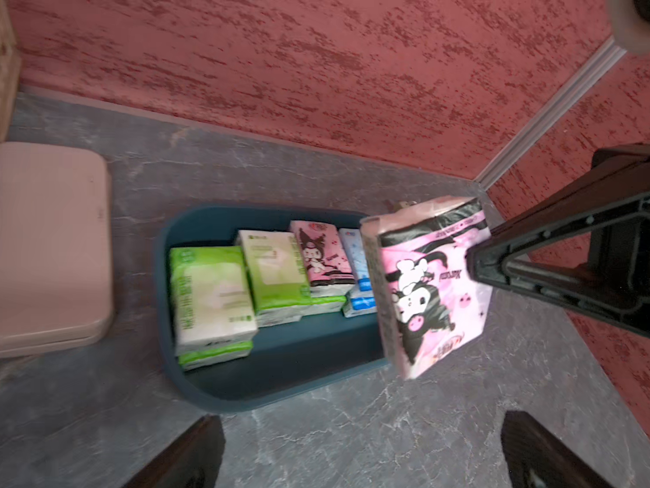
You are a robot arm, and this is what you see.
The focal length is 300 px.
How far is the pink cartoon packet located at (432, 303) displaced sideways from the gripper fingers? Right: 1.2 in
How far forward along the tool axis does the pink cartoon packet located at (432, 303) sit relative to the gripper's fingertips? 1.8 in
